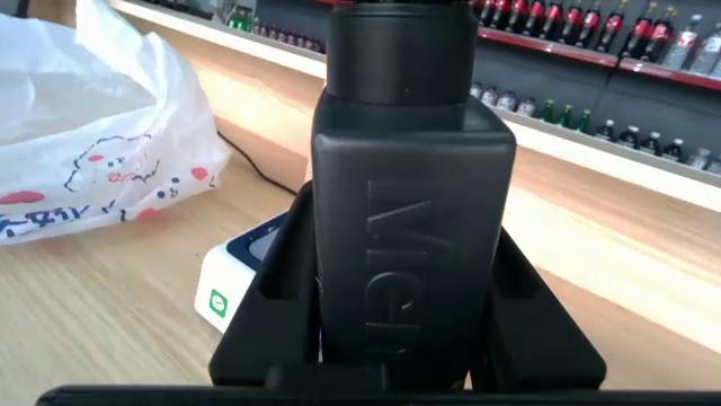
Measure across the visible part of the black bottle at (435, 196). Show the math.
Real size ≈ 3.5 cm
Edges: (313, 196), (505, 196)
Apparent size = 505 − 313 = 192 px
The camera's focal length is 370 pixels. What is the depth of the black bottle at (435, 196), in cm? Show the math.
Distance from the camera = focal length × real size / apparent size = 370 × 3.5 / 192 = 6.7 cm
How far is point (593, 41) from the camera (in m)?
1.595
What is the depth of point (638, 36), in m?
1.479
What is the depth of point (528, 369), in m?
0.065
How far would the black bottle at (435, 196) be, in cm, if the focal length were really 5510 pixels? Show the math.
Distance from the camera = focal length × real size / apparent size = 5510 × 3.5 / 192 = 100.4 cm
